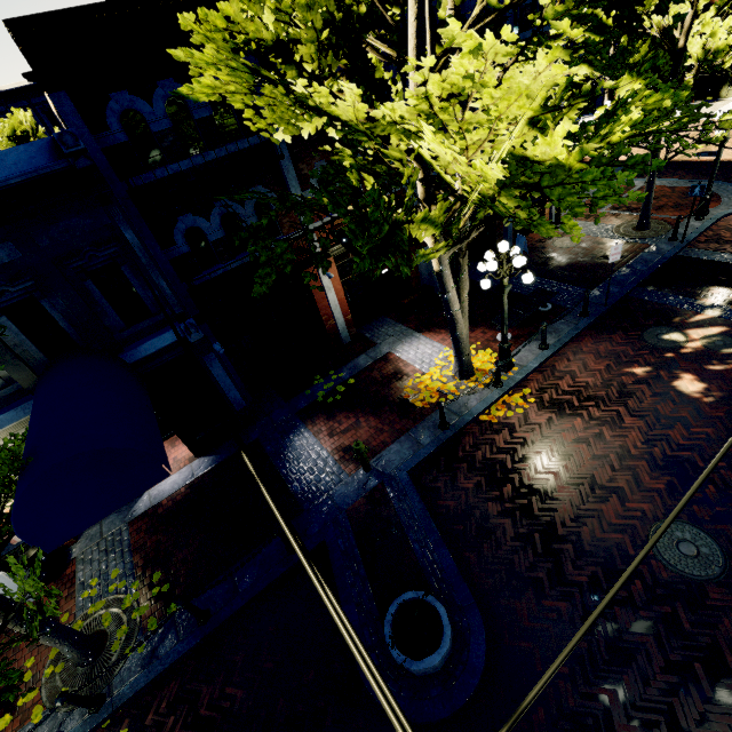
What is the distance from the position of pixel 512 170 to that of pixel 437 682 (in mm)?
7633

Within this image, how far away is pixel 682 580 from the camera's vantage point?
19.3 ft

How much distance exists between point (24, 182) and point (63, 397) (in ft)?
11.9

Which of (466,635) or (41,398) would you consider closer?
(466,635)

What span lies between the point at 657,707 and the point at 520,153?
302 inches

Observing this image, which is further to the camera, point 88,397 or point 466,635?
point 88,397

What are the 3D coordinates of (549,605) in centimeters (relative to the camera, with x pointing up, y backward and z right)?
(-397, -606, 304)

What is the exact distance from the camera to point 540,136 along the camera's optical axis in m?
4.72

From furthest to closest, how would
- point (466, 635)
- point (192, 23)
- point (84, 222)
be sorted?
point (84, 222) > point (466, 635) > point (192, 23)

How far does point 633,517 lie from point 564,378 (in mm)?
3876

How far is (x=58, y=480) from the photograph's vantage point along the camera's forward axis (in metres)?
5.15

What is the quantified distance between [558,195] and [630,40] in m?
11.0

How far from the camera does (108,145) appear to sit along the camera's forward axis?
7.73 metres

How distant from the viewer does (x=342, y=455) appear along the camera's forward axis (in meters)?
9.38

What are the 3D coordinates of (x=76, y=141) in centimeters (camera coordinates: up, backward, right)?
(379, -616, -488)

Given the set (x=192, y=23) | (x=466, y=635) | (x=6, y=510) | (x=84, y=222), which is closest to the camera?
(x=192, y=23)

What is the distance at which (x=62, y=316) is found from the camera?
767 cm

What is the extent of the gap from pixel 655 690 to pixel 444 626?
289cm

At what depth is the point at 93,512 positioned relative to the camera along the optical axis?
5613mm

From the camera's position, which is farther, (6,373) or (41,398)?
(6,373)

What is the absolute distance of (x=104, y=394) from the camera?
6.62 meters

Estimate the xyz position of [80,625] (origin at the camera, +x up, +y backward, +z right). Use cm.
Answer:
(-537, -758, -591)

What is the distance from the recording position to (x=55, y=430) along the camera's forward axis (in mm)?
5652
